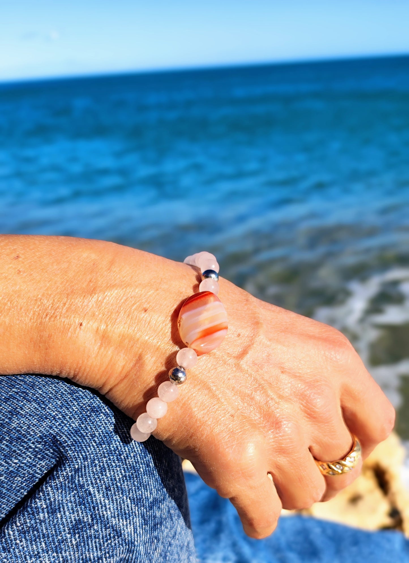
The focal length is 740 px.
- the beaded bracelet at pixel column 195, row 336 span (cm): 6.7
- distance from camera to the beaded bracelet at pixel column 195, row 336 (cm): 25.1
- spatial distance the gold ring at pixel column 342, row 462 to the beaded bracelet at pixel column 195, row 336 (cm): 7.4
